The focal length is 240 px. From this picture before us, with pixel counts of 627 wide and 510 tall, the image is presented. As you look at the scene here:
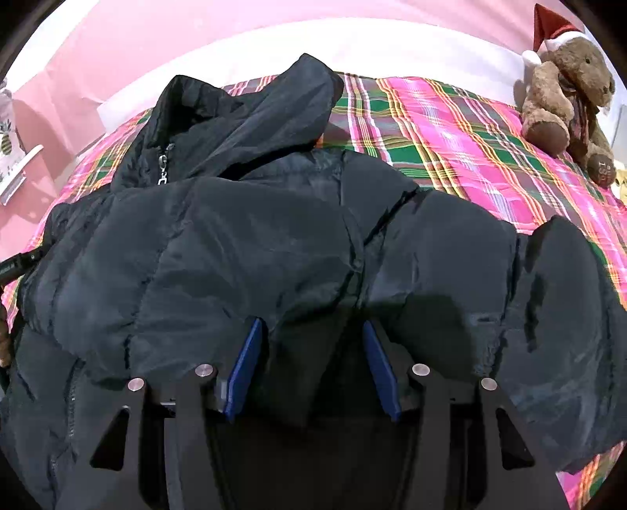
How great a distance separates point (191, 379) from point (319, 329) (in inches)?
2.34

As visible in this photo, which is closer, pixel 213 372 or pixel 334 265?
pixel 213 372

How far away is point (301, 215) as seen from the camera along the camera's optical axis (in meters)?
0.137

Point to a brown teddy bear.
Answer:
(564, 98)

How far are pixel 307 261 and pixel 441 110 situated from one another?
434 mm

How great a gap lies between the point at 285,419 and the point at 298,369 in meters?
0.023

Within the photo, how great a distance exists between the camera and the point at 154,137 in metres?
0.226

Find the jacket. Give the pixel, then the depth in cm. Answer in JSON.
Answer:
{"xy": [234, 243], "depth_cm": 12.6}

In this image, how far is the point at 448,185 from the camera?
0.201m

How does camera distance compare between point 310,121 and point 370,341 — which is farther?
point 310,121

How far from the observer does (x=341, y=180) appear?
15.6 cm

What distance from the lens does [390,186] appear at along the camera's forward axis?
15.2cm

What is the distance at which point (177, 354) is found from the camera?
3.98 inches

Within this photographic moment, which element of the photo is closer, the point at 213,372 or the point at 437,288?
the point at 213,372

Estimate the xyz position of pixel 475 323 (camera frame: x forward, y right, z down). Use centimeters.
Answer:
(9.1, 7.6, 2.7)

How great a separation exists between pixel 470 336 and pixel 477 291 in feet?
0.079

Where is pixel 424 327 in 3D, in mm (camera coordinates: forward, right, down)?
(96, 50, 28)

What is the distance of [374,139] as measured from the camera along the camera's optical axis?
26.7cm

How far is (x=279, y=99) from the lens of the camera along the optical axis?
0.179 metres
